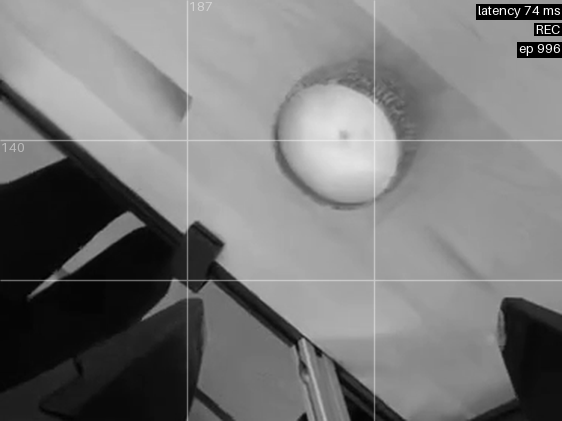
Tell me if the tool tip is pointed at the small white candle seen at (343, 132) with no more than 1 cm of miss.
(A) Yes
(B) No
(B) No
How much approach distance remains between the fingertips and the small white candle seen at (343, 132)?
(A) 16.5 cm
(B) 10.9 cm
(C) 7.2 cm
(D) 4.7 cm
(B) 10.9 cm
